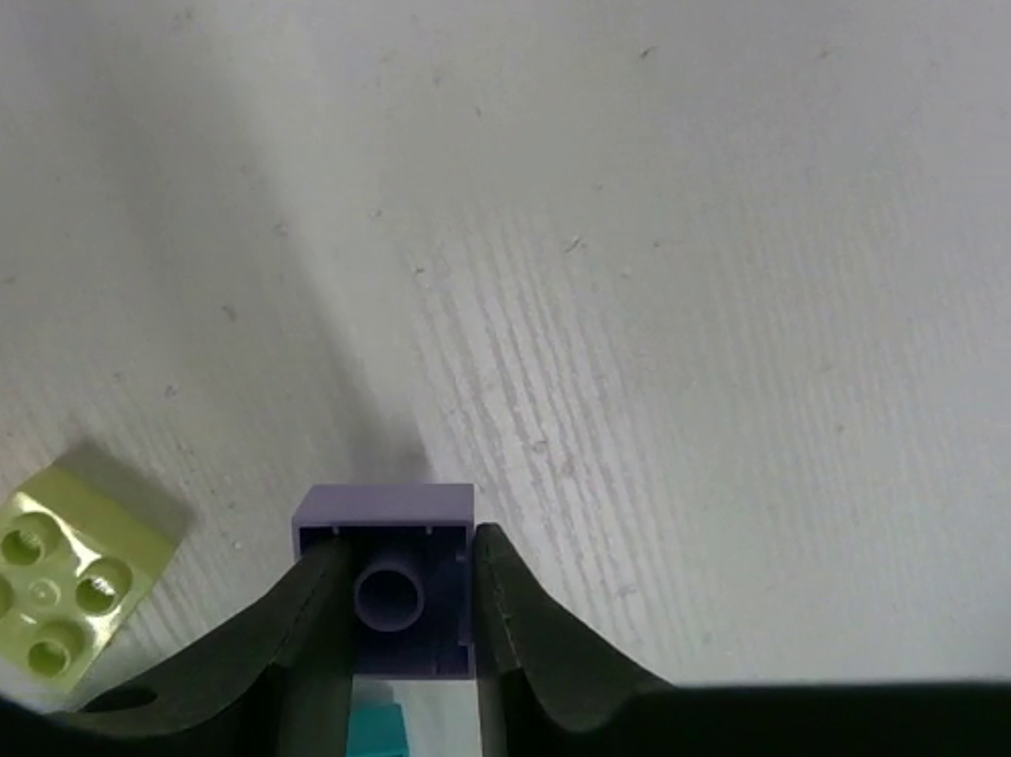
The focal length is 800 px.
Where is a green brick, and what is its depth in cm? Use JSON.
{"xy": [65, 561], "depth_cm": 15.4}
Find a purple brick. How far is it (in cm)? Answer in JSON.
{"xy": [412, 531], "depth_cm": 14.2}
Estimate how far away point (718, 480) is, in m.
0.188
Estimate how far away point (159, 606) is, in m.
0.177
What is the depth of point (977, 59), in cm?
17.6
